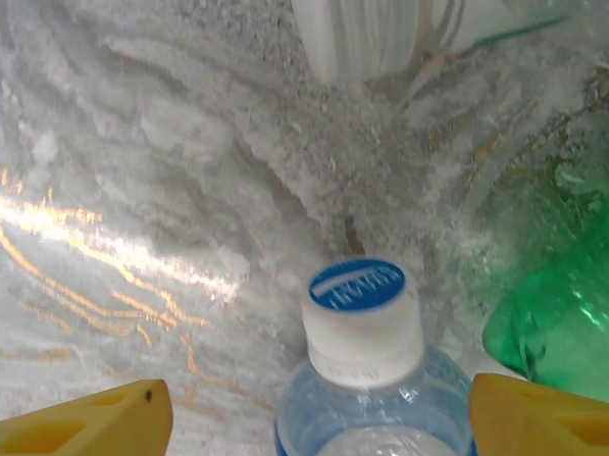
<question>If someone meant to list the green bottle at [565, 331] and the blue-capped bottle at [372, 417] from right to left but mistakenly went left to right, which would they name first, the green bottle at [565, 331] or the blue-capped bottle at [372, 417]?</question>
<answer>The blue-capped bottle.</answer>
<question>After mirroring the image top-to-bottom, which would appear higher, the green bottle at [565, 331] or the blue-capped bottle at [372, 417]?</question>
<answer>The blue-capped bottle.</answer>
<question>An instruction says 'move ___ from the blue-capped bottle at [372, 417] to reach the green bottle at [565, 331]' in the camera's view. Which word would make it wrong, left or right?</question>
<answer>Left.</answer>
